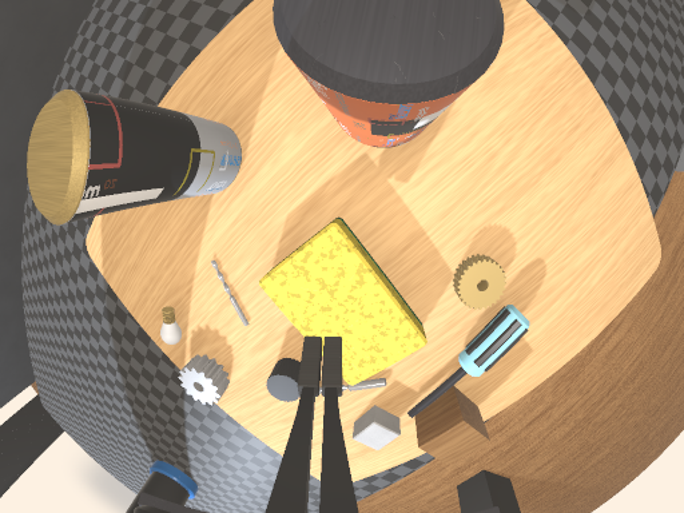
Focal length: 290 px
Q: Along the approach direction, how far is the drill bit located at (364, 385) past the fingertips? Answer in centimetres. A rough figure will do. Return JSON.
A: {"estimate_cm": 3}
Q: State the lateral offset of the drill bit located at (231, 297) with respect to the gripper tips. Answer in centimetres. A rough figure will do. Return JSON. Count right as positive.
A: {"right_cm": -8}
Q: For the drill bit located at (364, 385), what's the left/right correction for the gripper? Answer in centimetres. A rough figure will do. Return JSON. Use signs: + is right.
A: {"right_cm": 3}
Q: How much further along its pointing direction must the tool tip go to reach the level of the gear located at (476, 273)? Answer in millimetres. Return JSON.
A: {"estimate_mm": 36}
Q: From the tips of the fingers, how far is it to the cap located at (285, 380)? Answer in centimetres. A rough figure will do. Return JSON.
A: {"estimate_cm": 8}
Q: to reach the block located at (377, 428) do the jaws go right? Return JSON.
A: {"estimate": true}
